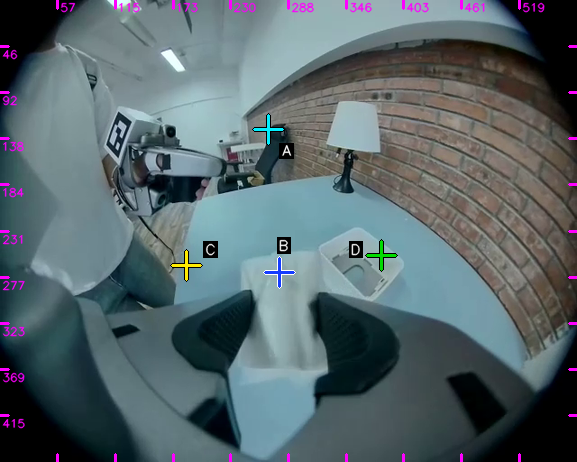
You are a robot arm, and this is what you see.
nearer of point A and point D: point D
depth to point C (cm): 28.7
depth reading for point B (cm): 10.5
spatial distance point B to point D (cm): 24.7
